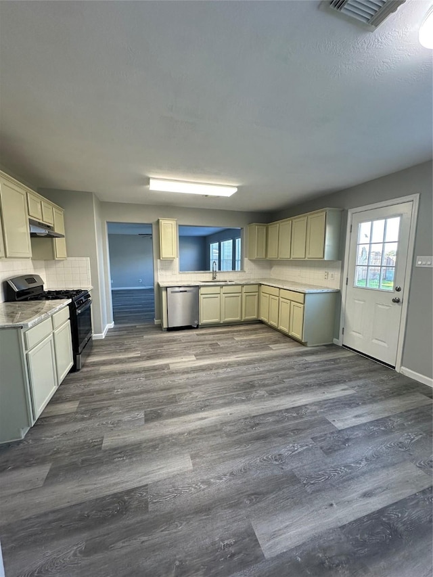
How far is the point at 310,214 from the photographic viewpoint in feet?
13.0

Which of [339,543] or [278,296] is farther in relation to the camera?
[278,296]

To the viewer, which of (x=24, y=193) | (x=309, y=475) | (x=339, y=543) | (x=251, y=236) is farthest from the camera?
(x=251, y=236)

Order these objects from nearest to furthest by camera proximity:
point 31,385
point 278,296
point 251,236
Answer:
1. point 31,385
2. point 278,296
3. point 251,236

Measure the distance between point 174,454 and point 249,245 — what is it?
4438mm

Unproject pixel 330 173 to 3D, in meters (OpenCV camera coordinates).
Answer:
(1.47, -1.48, 3.01)

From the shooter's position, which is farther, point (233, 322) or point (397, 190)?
point (233, 322)

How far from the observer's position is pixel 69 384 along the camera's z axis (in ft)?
8.70

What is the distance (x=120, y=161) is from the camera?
2.60 m

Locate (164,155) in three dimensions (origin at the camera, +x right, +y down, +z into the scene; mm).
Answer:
(-553, -1399, 2459)

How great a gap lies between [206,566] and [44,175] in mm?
4051

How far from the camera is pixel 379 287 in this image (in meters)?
3.17

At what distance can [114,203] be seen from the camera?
4.61 m

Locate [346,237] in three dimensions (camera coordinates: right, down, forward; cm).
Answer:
(203, -80, 363)

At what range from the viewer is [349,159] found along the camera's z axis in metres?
2.60

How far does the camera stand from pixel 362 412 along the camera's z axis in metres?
2.19

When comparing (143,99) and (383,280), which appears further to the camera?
(383,280)

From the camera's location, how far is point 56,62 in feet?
4.25

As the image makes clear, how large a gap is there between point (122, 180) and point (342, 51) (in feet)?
9.24

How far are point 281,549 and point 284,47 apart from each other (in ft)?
8.39

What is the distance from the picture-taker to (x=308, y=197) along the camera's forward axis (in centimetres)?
420

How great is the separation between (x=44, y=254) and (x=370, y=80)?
4.08 m

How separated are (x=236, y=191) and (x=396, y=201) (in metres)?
2.12
